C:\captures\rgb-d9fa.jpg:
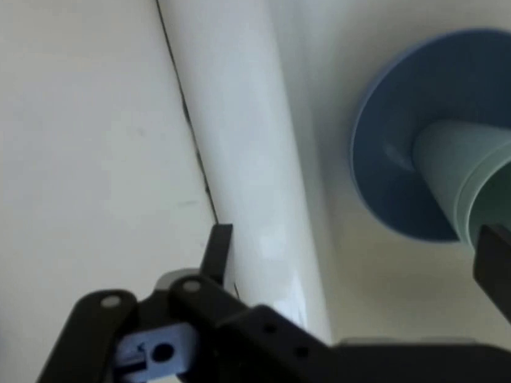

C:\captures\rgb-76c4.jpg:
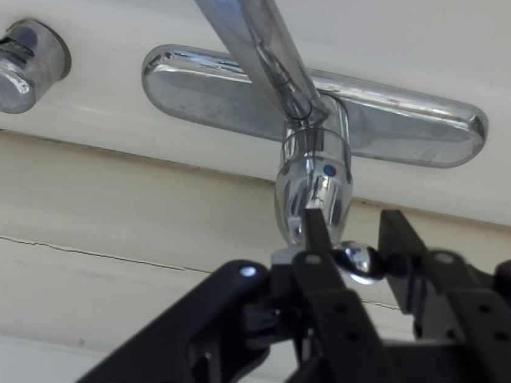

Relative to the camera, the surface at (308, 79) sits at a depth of 0.243 m.
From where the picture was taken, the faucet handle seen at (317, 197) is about 0.246 m away.
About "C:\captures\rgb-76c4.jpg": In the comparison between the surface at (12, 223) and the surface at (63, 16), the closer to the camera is the surface at (63, 16).
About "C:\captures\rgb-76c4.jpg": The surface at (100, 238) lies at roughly 0.371 m from the camera.
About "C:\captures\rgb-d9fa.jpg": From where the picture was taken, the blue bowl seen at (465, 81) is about 0.377 m away.
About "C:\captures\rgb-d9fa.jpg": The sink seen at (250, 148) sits 0.206 m from the camera.
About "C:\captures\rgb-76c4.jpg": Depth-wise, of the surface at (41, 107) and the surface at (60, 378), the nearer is the surface at (60, 378).
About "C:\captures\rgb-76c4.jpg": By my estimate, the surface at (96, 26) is 0.318 m from the camera.
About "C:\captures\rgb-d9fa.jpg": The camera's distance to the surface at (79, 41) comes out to 0.198 m.
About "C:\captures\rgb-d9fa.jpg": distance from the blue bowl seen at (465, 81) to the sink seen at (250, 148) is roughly 0.260 m
